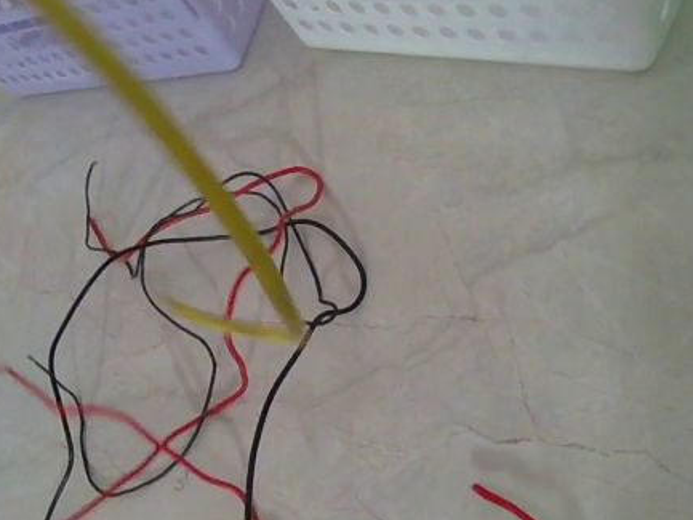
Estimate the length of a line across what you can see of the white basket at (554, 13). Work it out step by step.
True size ≈ 18.5 cm
Edge pixels: (285, 16), (674, 16)
Apparent size = 674 − 285 = 389 px
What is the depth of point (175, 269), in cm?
35.8
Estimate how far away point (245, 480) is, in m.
0.291
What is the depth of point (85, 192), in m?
0.424
